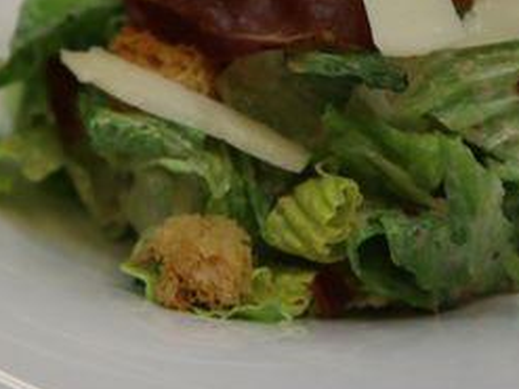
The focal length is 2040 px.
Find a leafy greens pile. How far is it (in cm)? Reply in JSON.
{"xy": [358, 110], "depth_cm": 36.6}
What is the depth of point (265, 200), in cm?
36.6
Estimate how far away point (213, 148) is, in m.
0.365
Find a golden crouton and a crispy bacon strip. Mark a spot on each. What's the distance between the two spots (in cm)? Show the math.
Golden crouton: at (198, 261), depth ≈ 34.9 cm
Crispy bacon strip: at (246, 7), depth ≈ 36.8 cm
Difference across the image ≈ 4.5 cm
Depth difference = 36.8 − 34.9 = 1.9 cm
Straight-line distance = √(difference across the image² + depth difference²) = √(4.5² + 1.9²) = 4.9 cm
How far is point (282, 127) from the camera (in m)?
0.373
